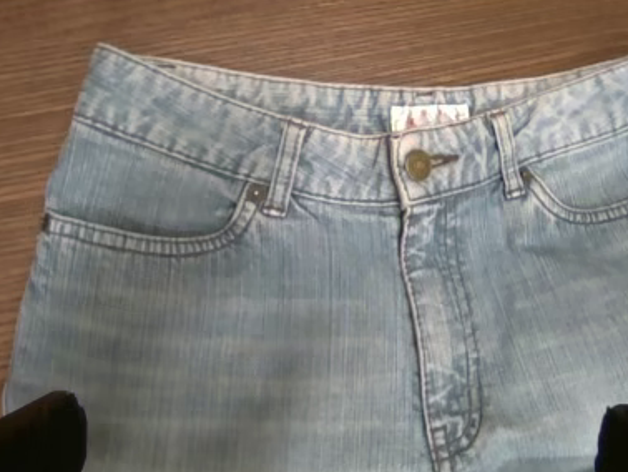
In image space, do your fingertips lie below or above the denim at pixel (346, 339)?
below
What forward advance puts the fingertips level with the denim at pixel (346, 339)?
approx. 17.5 centimeters
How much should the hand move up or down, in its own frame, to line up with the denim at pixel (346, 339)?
11.5 centimeters down
